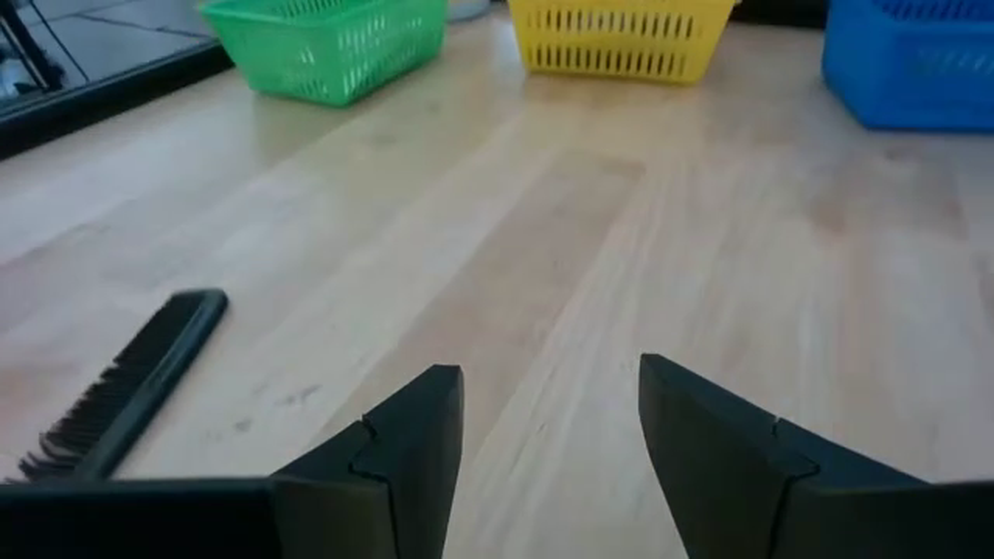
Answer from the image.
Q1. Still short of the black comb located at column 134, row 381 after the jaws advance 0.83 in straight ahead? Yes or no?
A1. Yes

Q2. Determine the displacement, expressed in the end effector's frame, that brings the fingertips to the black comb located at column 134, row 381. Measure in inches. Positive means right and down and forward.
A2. -5.3, 1.3, 2.0

